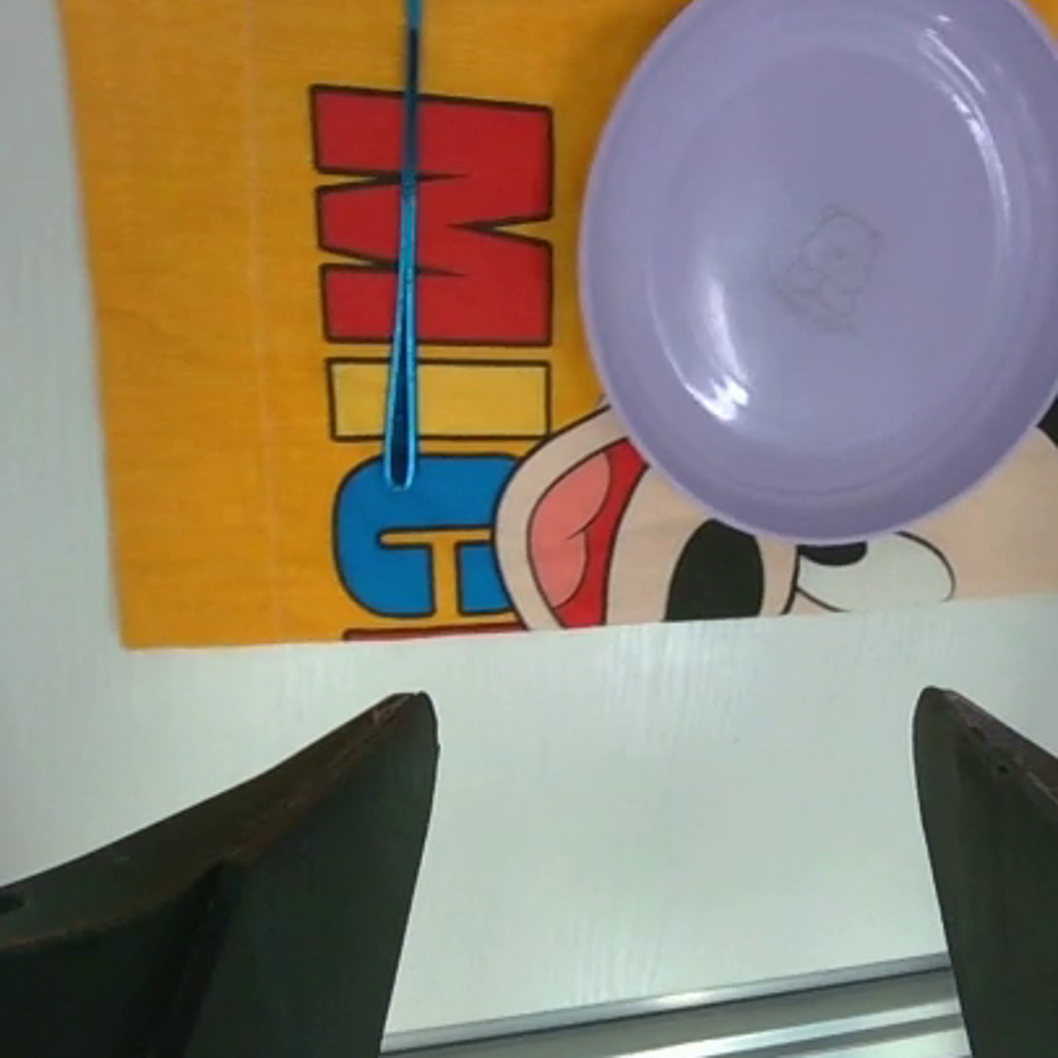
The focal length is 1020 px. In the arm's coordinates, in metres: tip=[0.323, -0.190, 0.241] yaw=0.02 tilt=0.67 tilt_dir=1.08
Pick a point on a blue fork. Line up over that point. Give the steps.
Blue fork: at (400, 269)
Going straight down, the gripper lands at: (447, 461)
Error right in the image ≈ -0.011 m
Error up in the image ≈ 0.063 m
Image right, in the arm's axes = (cos(yaw), sin(yaw)) = (cos(0.02), sin(0.02)) = (1.000, 0.020)
Image up, in the arm's axes = (-sin(yaw), cos(yaw)) = (-0.020, 1.000)
Move = error right · image right + error up · image up = -0.011 · (1.000, 0.020) + 0.063 · (-0.020, 1.000) = (-0.012, 0.063) m
Target = tip + move = (0.323, -0.190) + (-0.012, 0.063) = (0.311, -0.127) m
Length of the move = √((-0.012)² + 0.063²) = 0.064 m
Already lined up (within 0.02 m)? 0.064 ≥ 0.02, so no
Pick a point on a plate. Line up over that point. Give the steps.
Plate: at (843, 230)
Going straight down, the gripper lands at: (447, 461)
Error right in the image ≈ 0.146 m
Error up in the image ≈ 0.075 m
Image right, in the arm's axes = (cos(yaw), sin(yaw)) = (cos(0.02), sin(0.02)) = (1.000, 0.020)
Image up, in the arm's axes = (-sin(yaw), cos(yaw)) = (-0.020, 1.000)
Move = error right · image right + error up · image up = 0.146 · (1.000, 0.020) + 0.075 · (-0.020, 1.000) = (0.144, 0.078) m
Target = tip + move = (0.323, -0.190) + (0.144, 0.078) = (0.467, -0.112) m
Length of the move = √(0.144² + 0.078²) = 0.164 m
Already lined up (within 0.02 m)? 0.164 ≥ 0.02, so no
